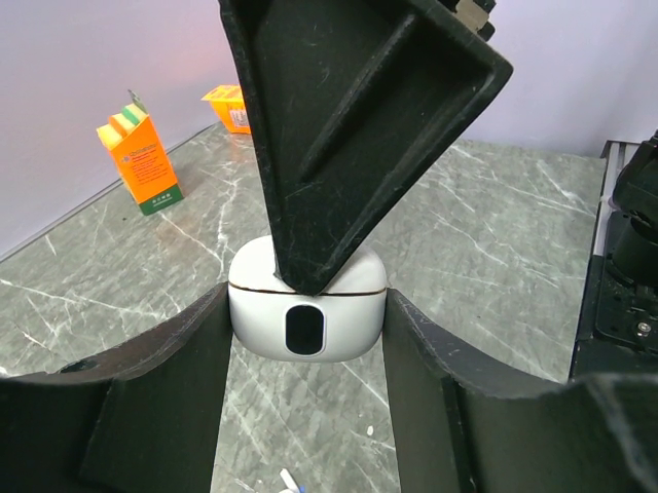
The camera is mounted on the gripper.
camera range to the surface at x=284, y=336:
5.1 in
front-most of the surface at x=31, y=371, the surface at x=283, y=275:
the surface at x=283, y=275
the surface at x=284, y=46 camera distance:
3.8 in
